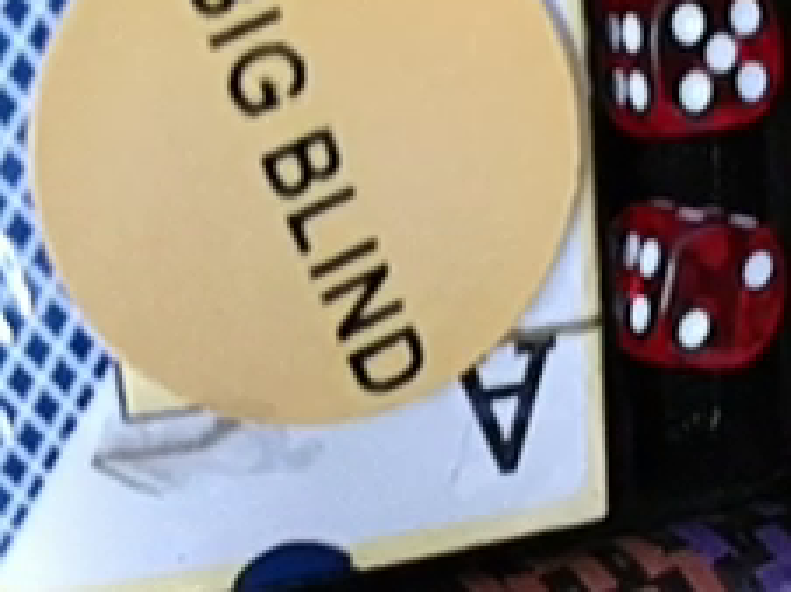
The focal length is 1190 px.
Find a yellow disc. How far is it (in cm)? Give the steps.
Location: (313, 145)
Endpoints: (33, 148), (582, 148)
Size in the image = 582 - 33 = 549 px
True size ≈ 4.6 cm
Distance = focal length * true size / size in the image = 1190 * 4.6 / 549 = 10.0 cm
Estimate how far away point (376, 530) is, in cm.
10.8
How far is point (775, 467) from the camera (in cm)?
12.9
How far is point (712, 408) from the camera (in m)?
0.127
